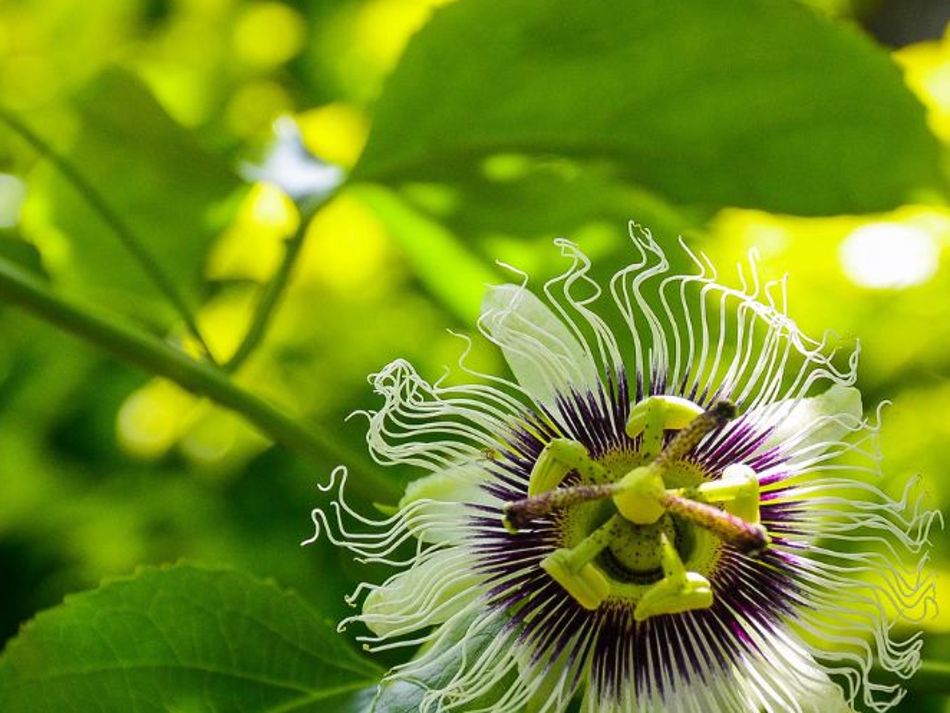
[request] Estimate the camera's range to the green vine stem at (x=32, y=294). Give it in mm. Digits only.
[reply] 311
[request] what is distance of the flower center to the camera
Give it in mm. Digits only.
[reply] 274
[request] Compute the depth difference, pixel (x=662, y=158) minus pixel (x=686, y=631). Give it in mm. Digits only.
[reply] 55
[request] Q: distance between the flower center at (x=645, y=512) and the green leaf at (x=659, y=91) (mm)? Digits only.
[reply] 82
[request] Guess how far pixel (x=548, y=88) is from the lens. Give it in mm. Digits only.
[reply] 338
